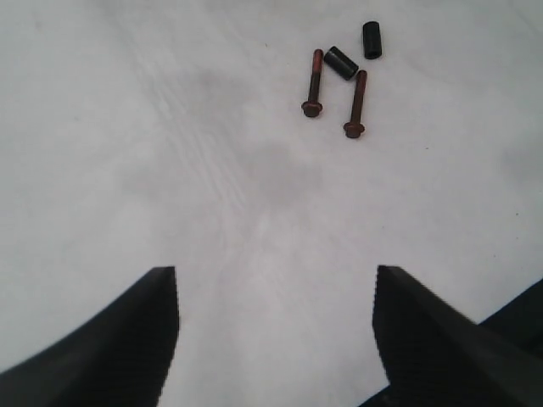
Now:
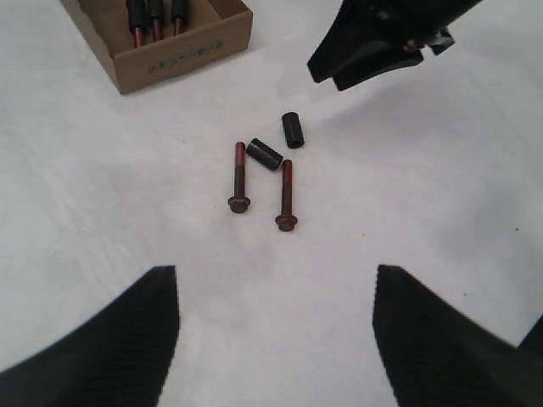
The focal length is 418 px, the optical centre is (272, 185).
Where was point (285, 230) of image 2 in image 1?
[352, 137]
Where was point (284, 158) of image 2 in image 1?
[359, 69]
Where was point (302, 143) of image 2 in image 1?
[380, 54]
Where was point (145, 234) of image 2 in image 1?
[228, 128]
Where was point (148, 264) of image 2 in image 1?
[228, 154]
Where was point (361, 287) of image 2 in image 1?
[416, 196]
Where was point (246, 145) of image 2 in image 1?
[324, 53]
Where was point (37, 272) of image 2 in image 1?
[142, 149]
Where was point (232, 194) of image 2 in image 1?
[306, 99]
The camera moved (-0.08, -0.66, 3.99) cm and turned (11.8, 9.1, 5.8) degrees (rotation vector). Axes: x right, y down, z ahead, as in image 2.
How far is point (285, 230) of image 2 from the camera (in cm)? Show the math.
In image 1: (352, 137)
Lens distortion: small
With the camera's turn undone = (352, 137) rotated by (-11.8, -9.1, -5.8) degrees = (284, 219)
Shift in y = 219 - 230 = -11 px
Pixels from centre = 219 - 185 = 34 px
Depth = (focal length × move down - pixels from centre × move ahead) / shift = (418 × (-0.66) - 34 × 3.99) / (-11) = (-275.88 - 135.66) / (-11) = -411.54 / (-11) = 37.4 cm
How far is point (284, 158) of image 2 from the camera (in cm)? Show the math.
In image 1: (359, 69)
Lens distortion: small
With the camera's turn undone = (359, 69) rotated by (-11.8, -9.1, -5.8) degrees = (282, 155)
Shift in y = 155 - 158 = -3 px, too small to triangulate
Depth ≈ 40.5 cm
